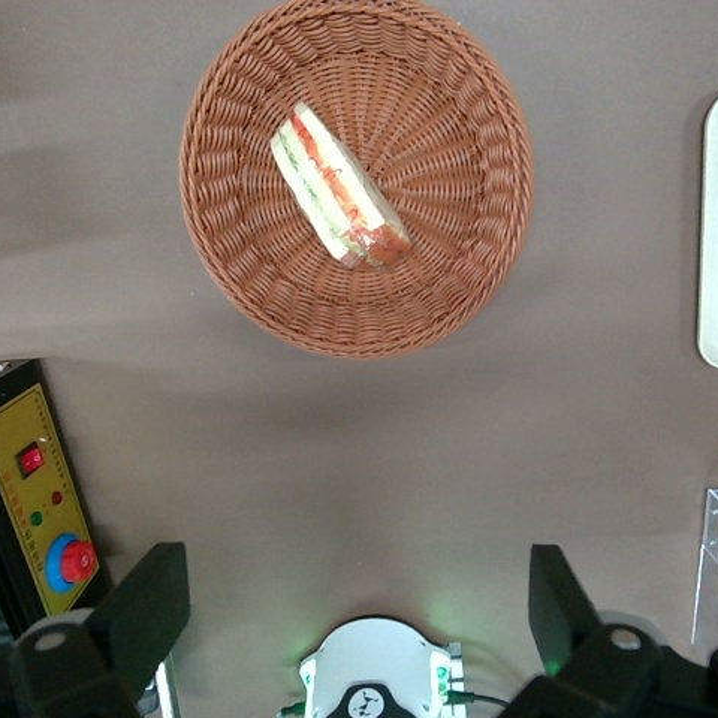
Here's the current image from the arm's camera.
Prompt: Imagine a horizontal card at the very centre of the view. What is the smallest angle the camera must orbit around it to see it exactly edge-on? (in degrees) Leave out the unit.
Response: 70

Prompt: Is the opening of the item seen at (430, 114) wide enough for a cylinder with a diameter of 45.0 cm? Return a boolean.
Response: false

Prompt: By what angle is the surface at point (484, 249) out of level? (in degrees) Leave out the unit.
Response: 62

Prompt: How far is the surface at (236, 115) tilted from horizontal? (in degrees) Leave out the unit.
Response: 61

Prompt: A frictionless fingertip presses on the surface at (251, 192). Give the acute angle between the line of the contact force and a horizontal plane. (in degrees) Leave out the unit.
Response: 87

